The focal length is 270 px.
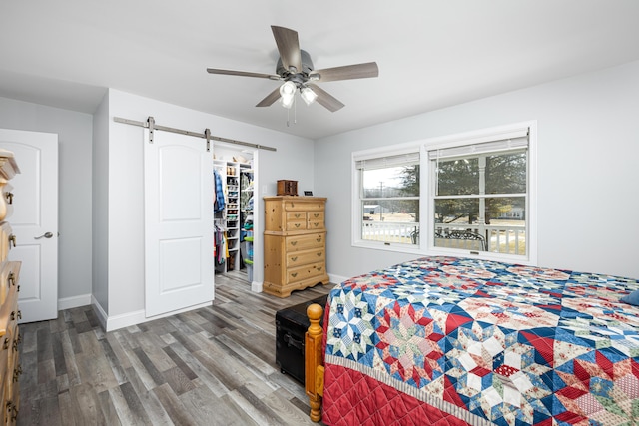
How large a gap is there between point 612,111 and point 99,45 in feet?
14.1

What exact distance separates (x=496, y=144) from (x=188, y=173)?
3.62m

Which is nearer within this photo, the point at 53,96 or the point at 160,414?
the point at 160,414

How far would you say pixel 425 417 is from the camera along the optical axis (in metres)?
1.20

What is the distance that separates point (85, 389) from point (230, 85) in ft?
9.06

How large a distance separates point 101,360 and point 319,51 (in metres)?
3.11

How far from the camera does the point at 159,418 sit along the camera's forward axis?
168cm

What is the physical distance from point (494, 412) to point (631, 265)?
7.98 ft

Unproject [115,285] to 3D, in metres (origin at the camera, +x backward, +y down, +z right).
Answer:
(-2.91, 0.77, -2.17)

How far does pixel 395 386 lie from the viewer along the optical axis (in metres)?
1.31

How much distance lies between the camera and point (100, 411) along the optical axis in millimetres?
1738

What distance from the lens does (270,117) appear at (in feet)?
12.3

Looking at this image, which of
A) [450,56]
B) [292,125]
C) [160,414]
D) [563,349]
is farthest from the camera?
[292,125]

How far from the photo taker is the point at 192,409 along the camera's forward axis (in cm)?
175

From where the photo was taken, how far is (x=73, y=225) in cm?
351

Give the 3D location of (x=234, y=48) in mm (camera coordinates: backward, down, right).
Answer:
(-2109, -1270, -658)

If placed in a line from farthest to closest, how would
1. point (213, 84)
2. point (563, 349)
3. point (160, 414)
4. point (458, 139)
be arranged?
point (458, 139)
point (213, 84)
point (160, 414)
point (563, 349)

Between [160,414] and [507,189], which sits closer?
[160,414]

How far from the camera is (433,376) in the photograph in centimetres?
121

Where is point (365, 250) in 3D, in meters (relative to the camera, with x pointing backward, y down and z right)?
(-4.22, 0.59, 0.72)

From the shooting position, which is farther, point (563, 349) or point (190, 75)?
point (190, 75)

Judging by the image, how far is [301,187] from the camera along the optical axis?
15.6 feet

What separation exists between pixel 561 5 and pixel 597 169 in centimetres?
158
